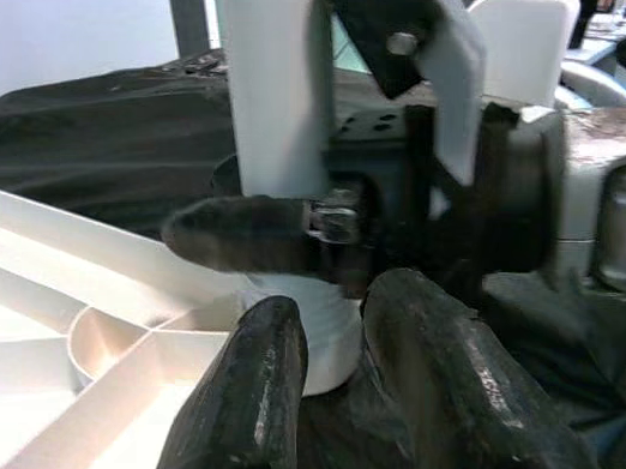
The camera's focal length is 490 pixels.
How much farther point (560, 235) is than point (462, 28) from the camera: 2.0 cm.
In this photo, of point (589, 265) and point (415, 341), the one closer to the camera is point (415, 341).
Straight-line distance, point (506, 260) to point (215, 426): 11.3 cm.
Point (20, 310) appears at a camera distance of 23.4 cm.
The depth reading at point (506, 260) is 14.7 cm.
